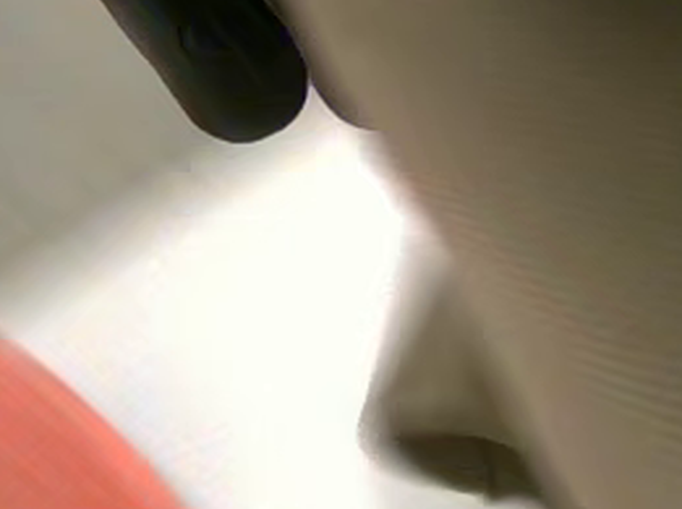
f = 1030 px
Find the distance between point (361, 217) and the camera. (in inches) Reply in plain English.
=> In camera coordinates, point (361, 217) has a depth of 20.0 in.
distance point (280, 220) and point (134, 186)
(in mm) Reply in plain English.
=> The segment joining point (280, 220) and point (134, 186) has a length of 124 mm.
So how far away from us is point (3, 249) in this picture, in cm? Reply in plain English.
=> In camera coordinates, point (3, 249) has a depth of 62.7 cm.
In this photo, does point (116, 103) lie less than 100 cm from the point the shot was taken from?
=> yes
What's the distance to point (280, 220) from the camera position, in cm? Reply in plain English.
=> The distance between the lens and point (280, 220) is 54.0 cm.
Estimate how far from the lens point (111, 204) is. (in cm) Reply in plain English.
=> The camera is separated from point (111, 204) by 62.5 cm.
